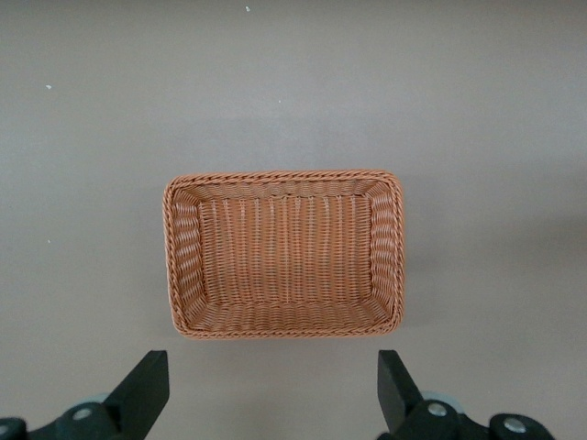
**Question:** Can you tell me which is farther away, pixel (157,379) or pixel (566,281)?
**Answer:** pixel (566,281)

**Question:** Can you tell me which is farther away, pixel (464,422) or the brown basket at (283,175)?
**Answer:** brown basket at (283,175)

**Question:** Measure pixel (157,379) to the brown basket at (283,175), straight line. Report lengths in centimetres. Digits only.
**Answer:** 38.7

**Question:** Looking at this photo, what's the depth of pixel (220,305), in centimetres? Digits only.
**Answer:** 57.9

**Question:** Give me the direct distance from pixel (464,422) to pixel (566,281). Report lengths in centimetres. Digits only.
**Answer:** 62.2

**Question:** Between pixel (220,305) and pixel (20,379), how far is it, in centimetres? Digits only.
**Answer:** 37.2

